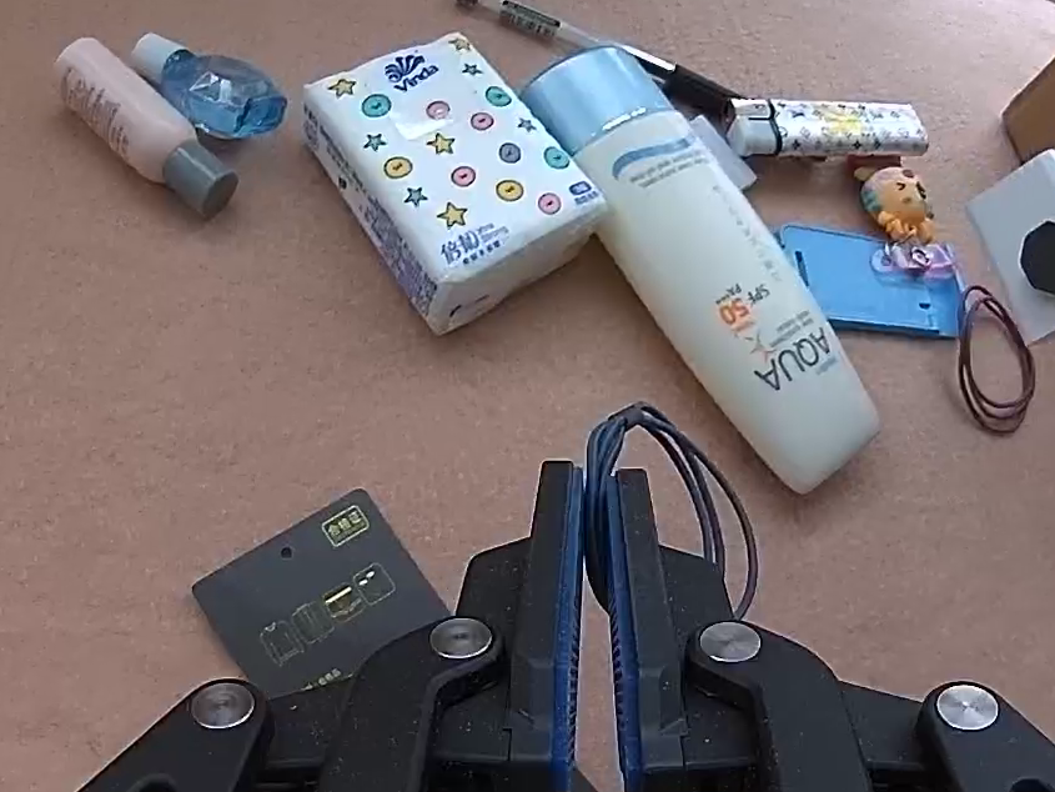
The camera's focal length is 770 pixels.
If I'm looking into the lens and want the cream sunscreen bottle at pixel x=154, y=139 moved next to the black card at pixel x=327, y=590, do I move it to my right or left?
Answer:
left
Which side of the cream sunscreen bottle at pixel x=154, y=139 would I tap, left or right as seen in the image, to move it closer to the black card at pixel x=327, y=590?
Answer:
left
